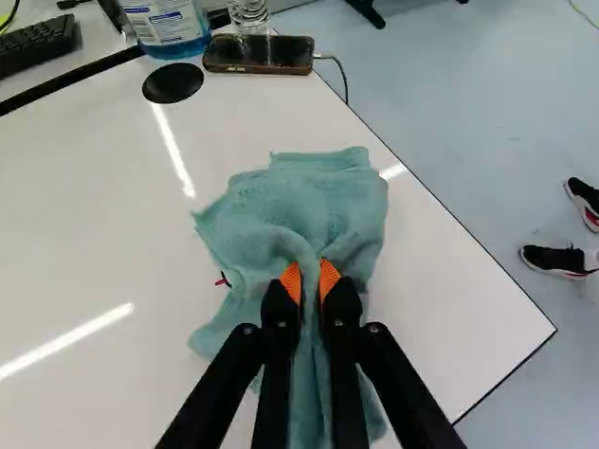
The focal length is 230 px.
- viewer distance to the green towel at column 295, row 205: 17.2 centimetres
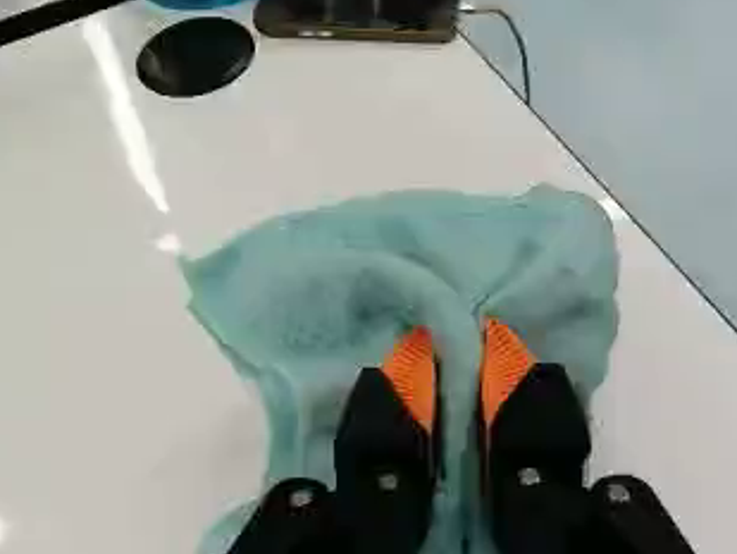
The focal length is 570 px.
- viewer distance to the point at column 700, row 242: 117.9 centimetres
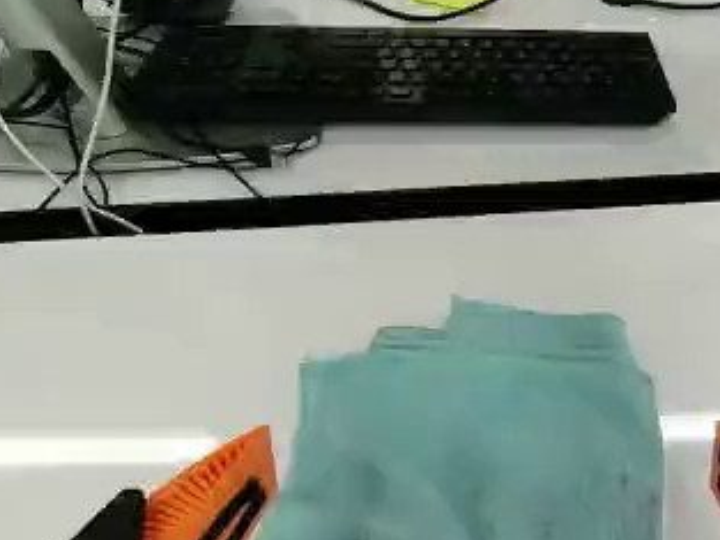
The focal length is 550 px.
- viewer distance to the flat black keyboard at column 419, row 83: 46.0 centimetres
